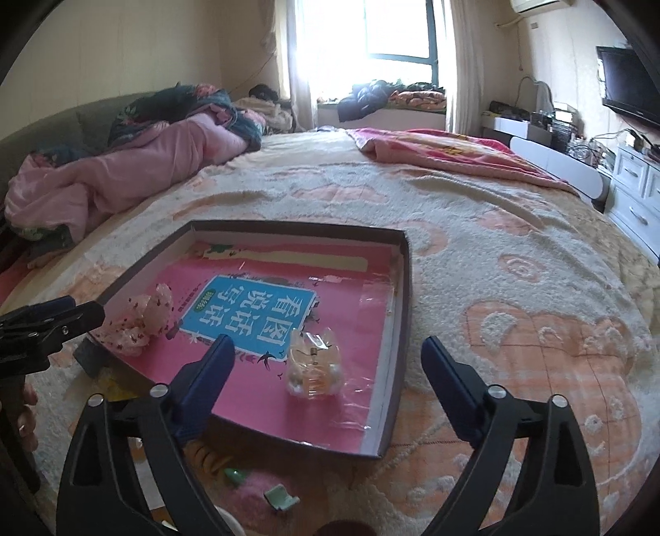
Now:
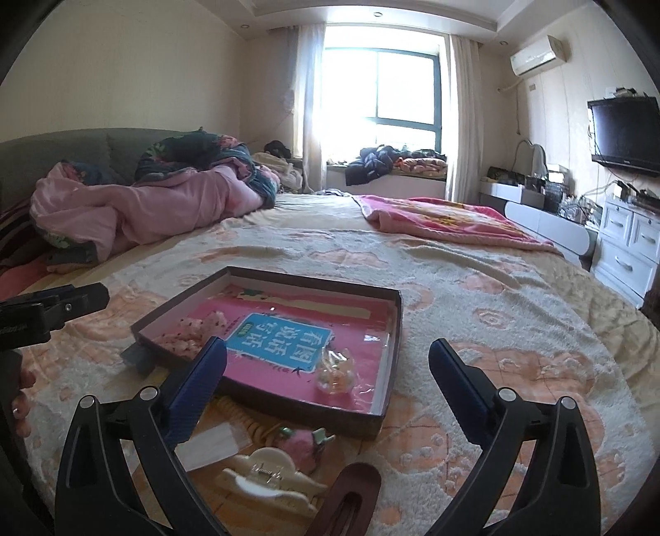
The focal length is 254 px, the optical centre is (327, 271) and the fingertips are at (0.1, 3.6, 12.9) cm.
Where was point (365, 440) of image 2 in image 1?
[359, 469]
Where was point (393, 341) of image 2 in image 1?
[400, 306]
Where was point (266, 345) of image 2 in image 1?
[228, 321]
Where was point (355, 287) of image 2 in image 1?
[348, 230]
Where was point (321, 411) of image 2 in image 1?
[284, 446]
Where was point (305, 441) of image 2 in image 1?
[258, 497]
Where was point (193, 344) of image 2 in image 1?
[131, 336]
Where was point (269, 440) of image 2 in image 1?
[220, 476]
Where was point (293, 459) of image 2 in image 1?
[244, 521]
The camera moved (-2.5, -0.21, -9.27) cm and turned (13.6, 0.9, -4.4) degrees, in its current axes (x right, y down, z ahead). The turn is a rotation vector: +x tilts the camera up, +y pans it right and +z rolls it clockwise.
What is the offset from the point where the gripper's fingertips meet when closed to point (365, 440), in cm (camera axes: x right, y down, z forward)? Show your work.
Match in image 1: (359, 469)
Lens distortion: too large to triangulate
Estimated depth ≈ 17.5 cm
Right of the camera ≈ 3.2 cm
Down from the camera ≈ 14.2 cm
From the fingertips = (right, down, depth) − fingertips = (3.2, 14.2, 17.5) − (0.1, 3.6, 12.9) = (3.1, 10.6, 4.6) cm
Would the fingertips close on that exact spot? no
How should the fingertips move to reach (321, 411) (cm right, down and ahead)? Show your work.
Match in image 1: (284, 446)
Lens distortion: too large to triangulate
Estimated depth ≈ 17.1 cm
Right of the camera ≈ -0.4 cm
Down from the camera ≈ 10.6 cm
From the fingertips = (right, down, depth) − fingertips = (-0.4, 10.6, 17.1) − (0.1, 3.6, 12.9) = (-0.5, 7.0, 4.2) cm
Would the fingertips close on that exact spot? no
